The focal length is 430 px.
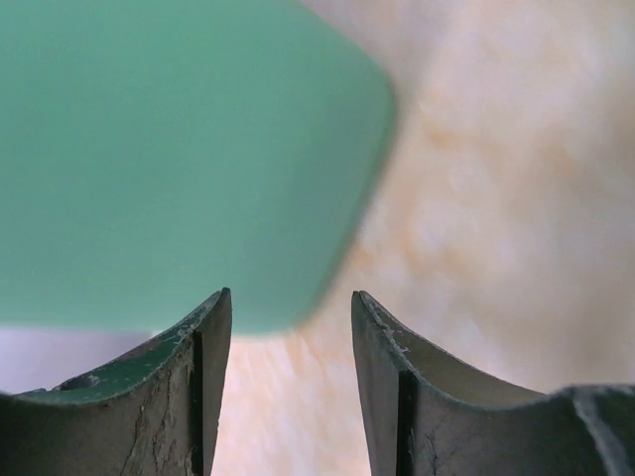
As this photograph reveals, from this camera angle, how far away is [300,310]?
0.242 m

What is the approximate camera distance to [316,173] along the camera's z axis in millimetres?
207

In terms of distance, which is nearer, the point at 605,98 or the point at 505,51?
the point at 605,98

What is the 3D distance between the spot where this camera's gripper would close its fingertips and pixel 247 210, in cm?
5.9

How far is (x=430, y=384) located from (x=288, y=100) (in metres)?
0.143

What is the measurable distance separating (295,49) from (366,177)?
76mm

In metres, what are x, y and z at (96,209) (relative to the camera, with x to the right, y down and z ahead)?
(-0.081, -0.010, 0.153)

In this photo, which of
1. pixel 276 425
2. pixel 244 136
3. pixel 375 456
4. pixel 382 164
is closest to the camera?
pixel 375 456

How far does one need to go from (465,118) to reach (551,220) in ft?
0.204

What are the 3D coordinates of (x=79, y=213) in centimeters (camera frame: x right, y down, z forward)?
(-8.5, -0.9, 15.0)

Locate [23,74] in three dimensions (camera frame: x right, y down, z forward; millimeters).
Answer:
(-89, -49, 125)

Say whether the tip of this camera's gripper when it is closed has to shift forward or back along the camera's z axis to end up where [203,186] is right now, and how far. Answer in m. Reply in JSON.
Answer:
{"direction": "forward", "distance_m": 0.026}

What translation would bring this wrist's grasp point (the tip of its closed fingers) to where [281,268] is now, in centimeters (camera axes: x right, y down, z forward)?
(-1.0, -0.6, 7.0)

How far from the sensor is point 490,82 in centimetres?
18.5

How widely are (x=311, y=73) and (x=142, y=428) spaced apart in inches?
6.41

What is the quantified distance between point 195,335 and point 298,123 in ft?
0.390

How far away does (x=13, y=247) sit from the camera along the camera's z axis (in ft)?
0.470

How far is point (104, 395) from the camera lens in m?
0.061

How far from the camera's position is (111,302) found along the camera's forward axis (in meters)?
0.176

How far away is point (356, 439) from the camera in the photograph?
0.199m

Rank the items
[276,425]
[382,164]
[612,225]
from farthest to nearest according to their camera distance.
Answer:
[276,425]
[382,164]
[612,225]

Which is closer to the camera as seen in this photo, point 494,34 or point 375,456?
point 375,456

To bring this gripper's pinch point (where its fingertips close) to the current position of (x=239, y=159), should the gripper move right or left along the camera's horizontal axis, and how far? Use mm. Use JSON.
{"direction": "left", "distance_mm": 24}

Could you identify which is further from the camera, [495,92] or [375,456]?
[495,92]

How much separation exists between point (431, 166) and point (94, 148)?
0.140 m

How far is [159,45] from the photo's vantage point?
0.479ft

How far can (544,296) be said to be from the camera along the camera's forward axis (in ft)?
0.492
